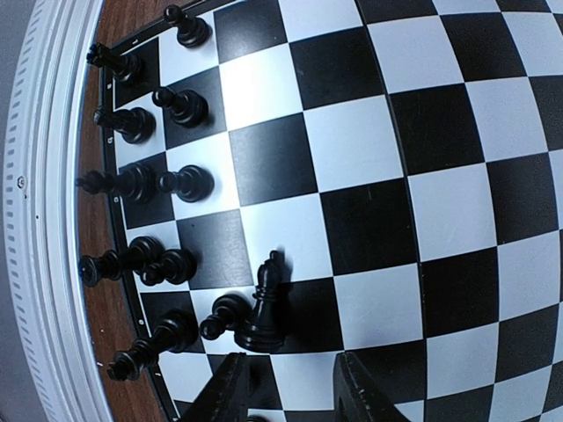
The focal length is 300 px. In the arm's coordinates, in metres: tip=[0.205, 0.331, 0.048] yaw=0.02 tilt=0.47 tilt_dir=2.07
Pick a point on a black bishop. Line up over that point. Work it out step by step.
Black bishop: pixel (266, 303)
Spot straight below the gripper: (302, 343)
Error right in the image ≈ -0.013 m
Error up in the image ≈ 0.019 m
Image right, in the arm's axes = (cos(yaw), sin(yaw)) = (cos(0.02), sin(0.02)) = (1.000, 0.020)
Image up, in the arm's axes = (-sin(yaw), cos(yaw)) = (-0.020, 1.000)
Move = error right × image right + error up × image up = -0.013 × (1.000, 0.020) + 0.019 × (-0.020, 1.000) = (-0.013, 0.019) m
Goal = tip + move = (0.205, 0.331) + (-0.013, 0.019) = (0.192, 0.350) m
Length of the move = √((-0.013)² + 0.019²) = 0.023 m
Lined up before the move (within 0.02 m)? 0.023 ≥ 0.02, so no
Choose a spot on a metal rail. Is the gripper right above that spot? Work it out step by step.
Metal rail: pixel (44, 265)
Spot straight below the gripper: (302, 343)
Error right in the image ≈ -0.205 m
Error up in the image ≈ 0.015 m
Image right, in the arm's axes = (cos(yaw), sin(yaw)) = (cos(0.02), sin(0.02)) = (1.000, 0.020)
Image up, in the arm's axes = (-sin(yaw), cos(yaw)) = (-0.020, 1.000)
Move = error right × image right + error up × image up = -0.205 × (1.000, 0.020) + 0.015 × (-0.020, 1.000) = (-0.205, 0.011) m
Goal = tip + move = (0.205, 0.331) + (-0.205, 0.011) = (0.000, 0.342) m
Length of the move = √((-0.205)² + 0.011²) = 0.205 m
Lined up (within 0.02 m)? 0.205 ≥ 0.02, so no
